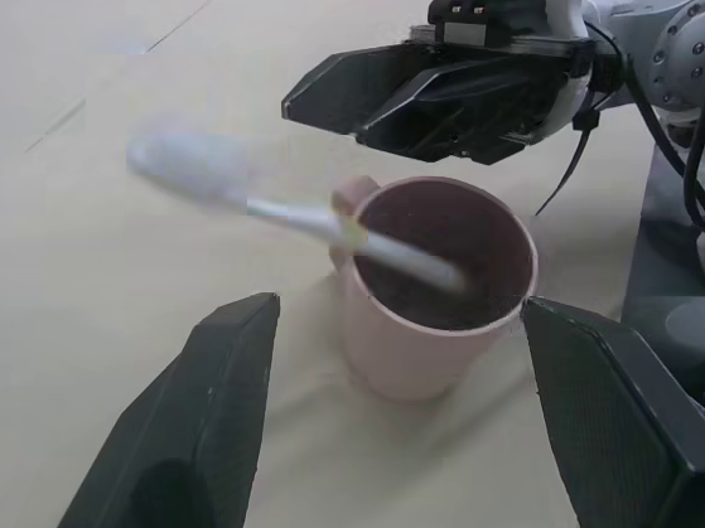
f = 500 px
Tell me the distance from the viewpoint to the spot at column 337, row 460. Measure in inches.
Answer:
9.9
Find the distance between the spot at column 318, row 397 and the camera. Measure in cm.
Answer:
26.8
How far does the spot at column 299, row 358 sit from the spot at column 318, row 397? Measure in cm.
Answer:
2.5
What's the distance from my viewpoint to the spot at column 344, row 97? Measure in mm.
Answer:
189
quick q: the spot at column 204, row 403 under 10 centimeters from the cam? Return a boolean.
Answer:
true
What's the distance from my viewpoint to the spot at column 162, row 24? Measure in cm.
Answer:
42.6
